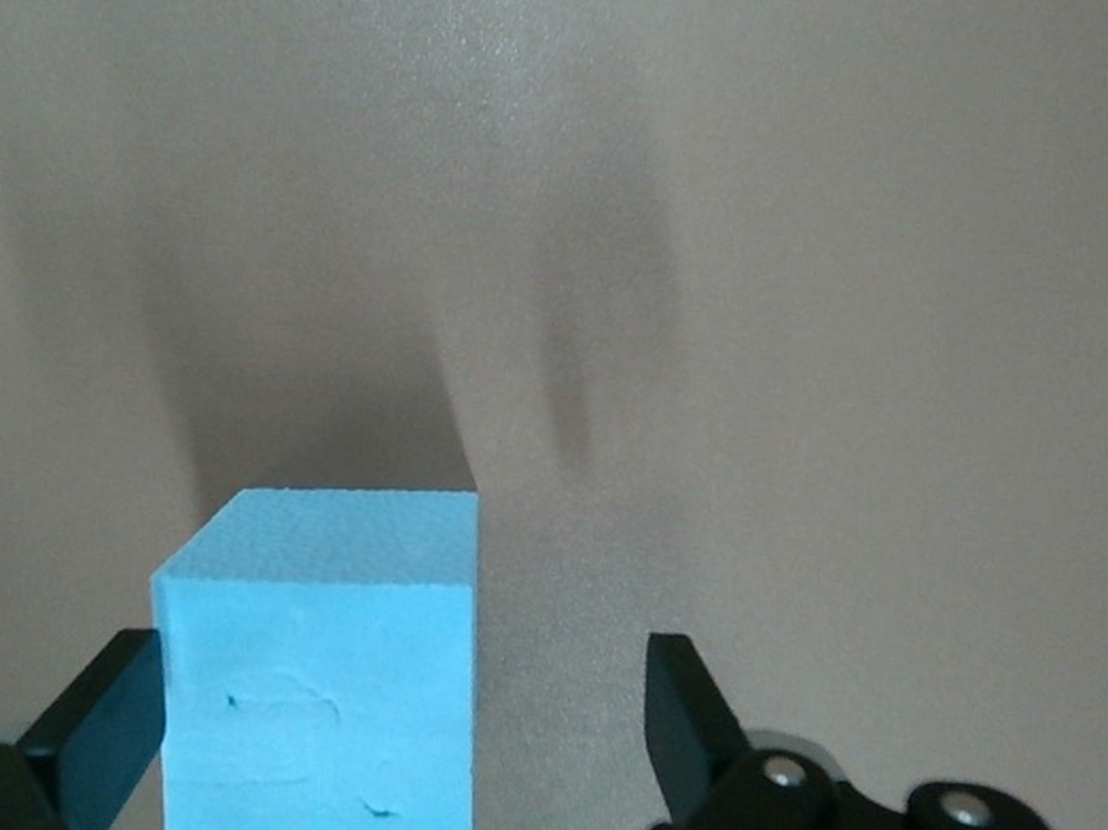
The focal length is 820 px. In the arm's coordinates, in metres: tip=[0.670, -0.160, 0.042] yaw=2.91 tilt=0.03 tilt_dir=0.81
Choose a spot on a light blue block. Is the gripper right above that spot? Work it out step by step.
Light blue block: pixel (314, 612)
Going straight down, the gripper lands at: (404, 679)
Offset right in the image ≈ -0.015 m
Offset up in the image ≈ 0.019 m
Image right, in the arm's axes = (cos(yaw), sin(yaw)) = (cos(2.91), sin(2.91)) = (-0.973, 0.230)
Image up, in the arm's axes = (-sin(yaw), cos(yaw)) = (-0.230, -0.973)
Move = offset right * image right + offset up * image up = -0.015 * (-0.973, 0.230) + 0.019 * (-0.230, -0.973) = (0.010, -0.022) m
New position = tip + move = (0.670, -0.160) + (0.010, -0.022) = (0.680, -0.182) m
Length of the move = sqrt(0.010^2 + (-0.022)^2) = 0.024 m
Lined up (within 0.02 m)? 0.024 >= 0.02, so no
